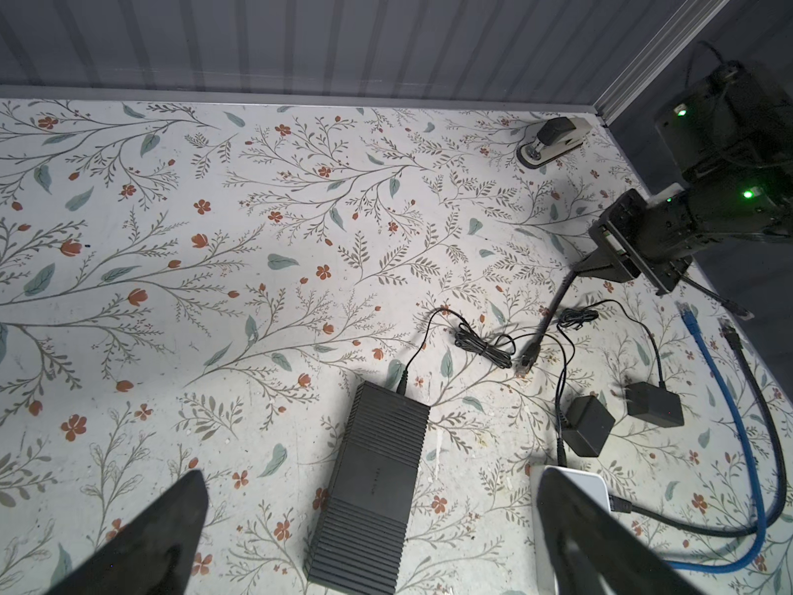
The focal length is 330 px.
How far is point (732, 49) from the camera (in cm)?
52.8
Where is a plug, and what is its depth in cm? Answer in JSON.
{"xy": [526, 360], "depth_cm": 38.2}
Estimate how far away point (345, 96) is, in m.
0.512
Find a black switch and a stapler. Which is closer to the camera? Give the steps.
Black switch: pixel (380, 452), depth ≈ 28.1 cm
Stapler: pixel (549, 139), depth ≈ 49.3 cm
Compare the depths: 28.1 < 49.3
Answer: black switch
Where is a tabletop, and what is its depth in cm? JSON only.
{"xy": [101, 258], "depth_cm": 30.7}
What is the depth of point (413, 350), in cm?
35.3
